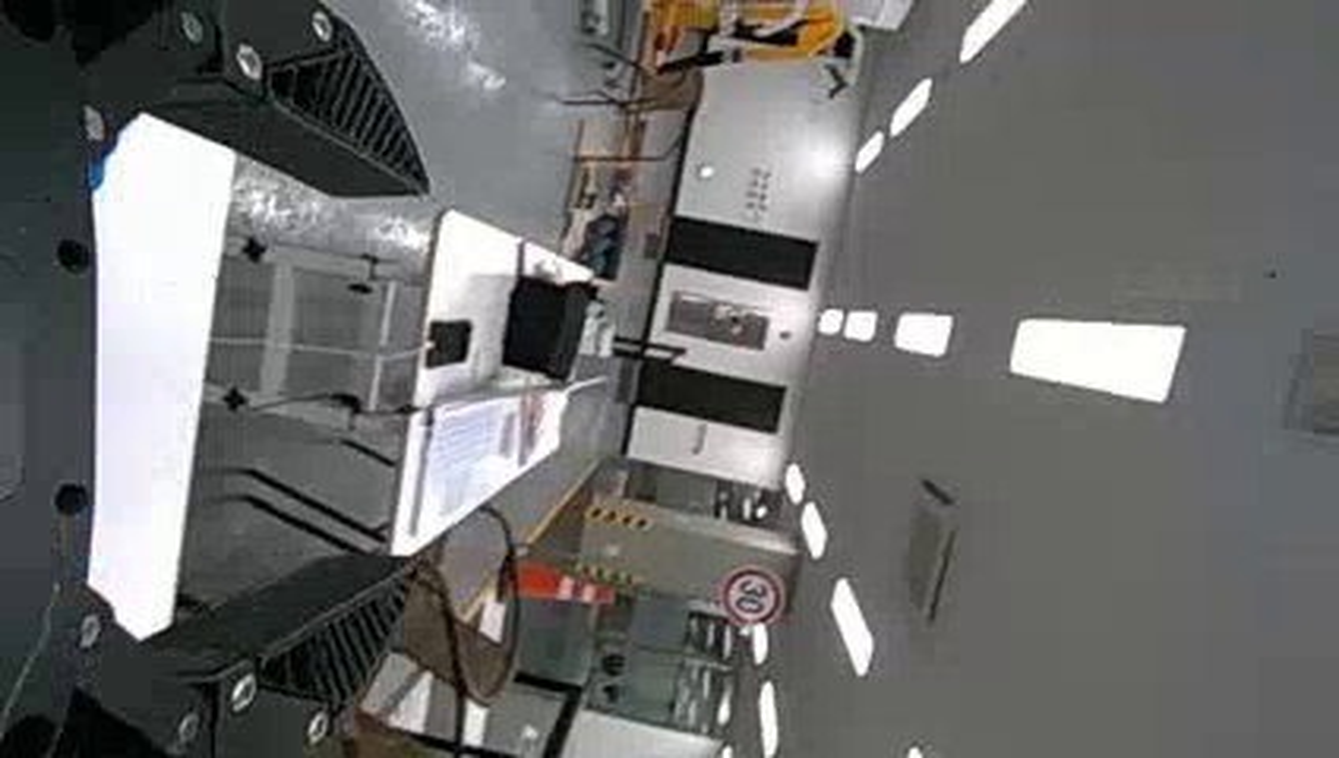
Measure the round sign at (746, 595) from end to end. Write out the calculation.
Physical span ≈ 48.3 cm
Edge pixels: (721, 595), (784, 595)
Span in pixels = 784 - 721 = 63 px
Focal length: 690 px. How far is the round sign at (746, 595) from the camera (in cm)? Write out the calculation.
Depth = focal length * physical span / span in pixels = 690 * 48.3 / 63 = 529.0 cm
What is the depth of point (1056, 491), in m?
2.903
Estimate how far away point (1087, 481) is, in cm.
269.8
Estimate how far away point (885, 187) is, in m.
7.160
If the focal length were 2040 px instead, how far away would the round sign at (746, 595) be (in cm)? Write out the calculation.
Depth = focal length * physical span / span in pixels = 2040 * 48.3 / 63 = 1564.0 cm
